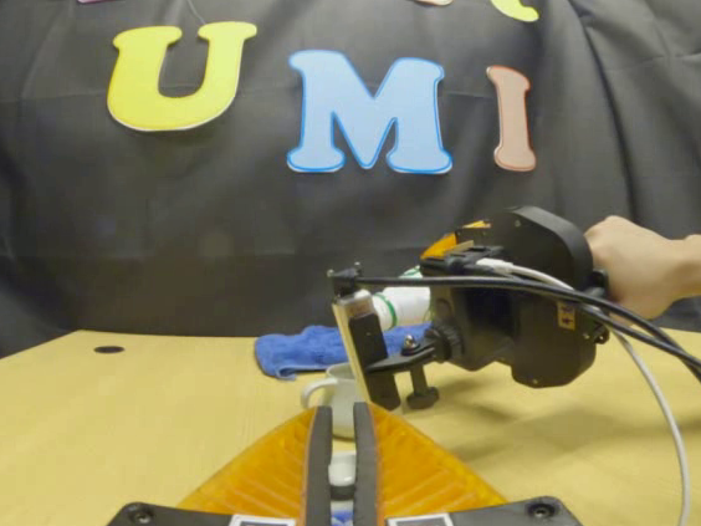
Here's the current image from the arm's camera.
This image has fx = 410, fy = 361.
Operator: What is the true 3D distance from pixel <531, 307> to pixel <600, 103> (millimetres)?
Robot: The distance is about 1032 mm.
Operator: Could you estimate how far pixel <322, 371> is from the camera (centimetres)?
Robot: 58.5 cm from the camera.
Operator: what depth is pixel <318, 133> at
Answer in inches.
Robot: It's 30.7 in away.
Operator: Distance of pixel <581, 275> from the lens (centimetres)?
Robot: About 20.8 cm.
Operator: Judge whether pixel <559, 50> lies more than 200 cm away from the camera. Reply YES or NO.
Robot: NO
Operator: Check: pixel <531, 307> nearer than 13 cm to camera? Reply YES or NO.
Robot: NO
